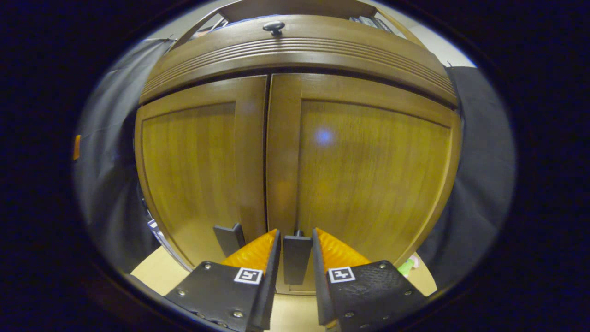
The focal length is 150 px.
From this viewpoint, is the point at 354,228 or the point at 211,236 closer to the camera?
the point at 354,228

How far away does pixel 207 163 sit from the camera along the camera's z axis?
0.484 ft

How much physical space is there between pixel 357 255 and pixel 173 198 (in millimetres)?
250

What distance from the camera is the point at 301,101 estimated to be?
12.1 centimetres

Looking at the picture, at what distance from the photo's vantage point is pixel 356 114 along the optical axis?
0.398 feet

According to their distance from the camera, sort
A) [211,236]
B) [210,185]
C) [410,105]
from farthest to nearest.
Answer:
[211,236]
[210,185]
[410,105]

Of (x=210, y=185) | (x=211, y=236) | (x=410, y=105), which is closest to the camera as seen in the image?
(x=410, y=105)

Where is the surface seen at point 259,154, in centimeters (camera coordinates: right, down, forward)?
(-3.4, -1.6, 13.8)

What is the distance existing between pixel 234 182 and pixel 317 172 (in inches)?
3.49

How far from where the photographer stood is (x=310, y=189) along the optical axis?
0.486 feet

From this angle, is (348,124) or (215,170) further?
(215,170)

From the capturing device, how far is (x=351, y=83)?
0.11 meters

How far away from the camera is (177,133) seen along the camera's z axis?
0.14 m

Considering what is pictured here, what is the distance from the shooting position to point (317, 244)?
0.356 ft

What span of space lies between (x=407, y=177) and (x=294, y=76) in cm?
17.3

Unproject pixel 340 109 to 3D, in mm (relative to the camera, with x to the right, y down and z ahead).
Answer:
(42, -63, 121)

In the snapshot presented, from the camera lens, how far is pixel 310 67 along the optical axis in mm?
111

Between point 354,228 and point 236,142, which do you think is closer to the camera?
point 236,142

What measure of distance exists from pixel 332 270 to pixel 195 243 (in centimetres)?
27.5

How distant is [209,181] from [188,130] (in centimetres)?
7.5

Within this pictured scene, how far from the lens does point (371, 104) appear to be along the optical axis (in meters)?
0.12

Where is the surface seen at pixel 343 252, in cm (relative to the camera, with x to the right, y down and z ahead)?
(3.6, 7.1, 9.1)

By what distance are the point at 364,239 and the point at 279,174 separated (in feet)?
0.51
